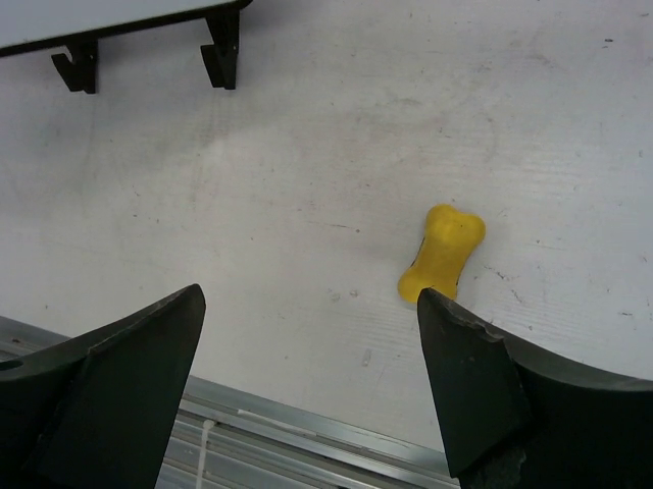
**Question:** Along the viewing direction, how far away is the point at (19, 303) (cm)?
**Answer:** 42.5 cm

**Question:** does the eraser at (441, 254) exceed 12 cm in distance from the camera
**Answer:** yes

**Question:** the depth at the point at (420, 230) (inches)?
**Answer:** 11.6 in

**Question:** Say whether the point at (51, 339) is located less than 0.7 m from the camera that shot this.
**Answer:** yes

